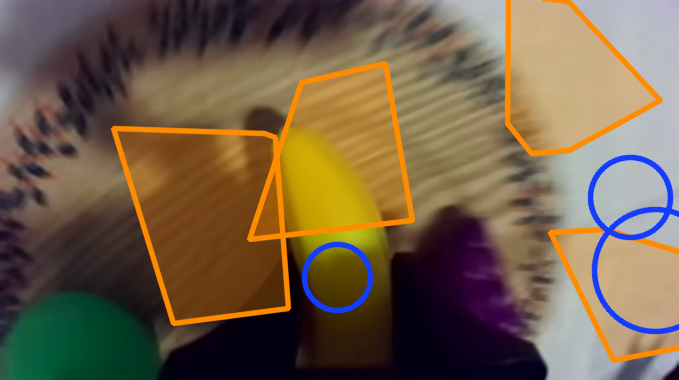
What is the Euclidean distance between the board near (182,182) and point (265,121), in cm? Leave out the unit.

4.0

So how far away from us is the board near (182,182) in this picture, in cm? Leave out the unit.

14.3

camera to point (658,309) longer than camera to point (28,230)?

yes

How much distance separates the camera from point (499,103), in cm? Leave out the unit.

17.9

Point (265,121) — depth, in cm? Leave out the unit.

14.7

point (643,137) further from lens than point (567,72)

yes

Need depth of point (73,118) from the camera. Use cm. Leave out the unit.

12.2

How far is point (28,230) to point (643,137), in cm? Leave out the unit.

38.9

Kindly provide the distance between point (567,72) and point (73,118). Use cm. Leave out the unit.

25.3

